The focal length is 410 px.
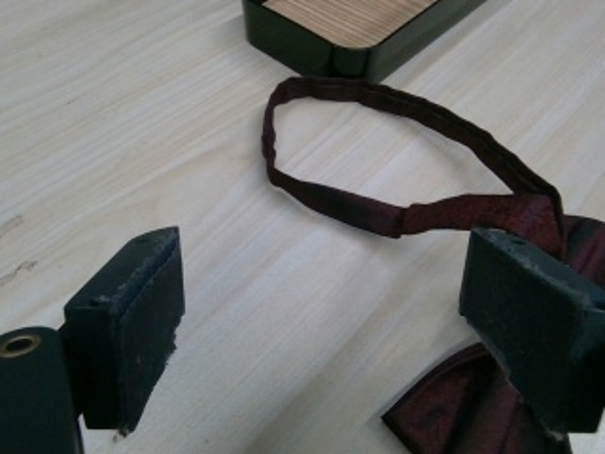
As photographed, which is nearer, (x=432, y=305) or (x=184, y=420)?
(x=184, y=420)

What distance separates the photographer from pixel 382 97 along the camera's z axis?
0.22 m

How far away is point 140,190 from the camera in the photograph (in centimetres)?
19.2

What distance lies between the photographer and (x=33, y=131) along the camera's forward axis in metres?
0.21

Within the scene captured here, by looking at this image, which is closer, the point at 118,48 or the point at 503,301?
the point at 503,301

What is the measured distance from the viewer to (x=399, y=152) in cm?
21.1

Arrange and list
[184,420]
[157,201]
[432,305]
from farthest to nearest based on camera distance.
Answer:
[157,201] → [432,305] → [184,420]

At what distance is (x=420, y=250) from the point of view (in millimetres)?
180

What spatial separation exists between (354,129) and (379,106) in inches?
0.86

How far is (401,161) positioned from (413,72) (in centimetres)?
7.2

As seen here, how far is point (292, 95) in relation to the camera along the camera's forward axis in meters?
0.23

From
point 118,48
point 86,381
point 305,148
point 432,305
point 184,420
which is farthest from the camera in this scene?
point 118,48

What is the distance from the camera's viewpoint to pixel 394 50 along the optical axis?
22.8 centimetres

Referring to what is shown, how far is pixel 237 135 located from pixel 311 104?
0.05m

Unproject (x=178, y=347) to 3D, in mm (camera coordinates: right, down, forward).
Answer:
(-47, 45, 154)

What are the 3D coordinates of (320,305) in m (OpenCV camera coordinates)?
(0.007, 0.031, 0.165)

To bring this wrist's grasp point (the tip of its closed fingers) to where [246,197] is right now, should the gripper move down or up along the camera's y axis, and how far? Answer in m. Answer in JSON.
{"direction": "up", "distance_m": 0.021}

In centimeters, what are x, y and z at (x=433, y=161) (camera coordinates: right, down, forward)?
(6.6, -3.3, 20.8)

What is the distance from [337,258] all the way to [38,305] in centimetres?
12.3

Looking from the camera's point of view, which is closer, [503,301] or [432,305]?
[503,301]

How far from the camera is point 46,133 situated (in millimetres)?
211

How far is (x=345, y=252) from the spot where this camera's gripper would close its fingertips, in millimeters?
66

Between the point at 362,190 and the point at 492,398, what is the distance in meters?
0.10

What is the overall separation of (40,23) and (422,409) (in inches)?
12.43

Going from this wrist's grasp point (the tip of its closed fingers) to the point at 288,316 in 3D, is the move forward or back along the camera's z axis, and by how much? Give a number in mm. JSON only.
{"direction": "forward", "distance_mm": 48}

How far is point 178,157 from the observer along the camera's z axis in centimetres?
20.4

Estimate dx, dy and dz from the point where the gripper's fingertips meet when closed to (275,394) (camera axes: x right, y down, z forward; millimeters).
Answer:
(-15, 52, 32)
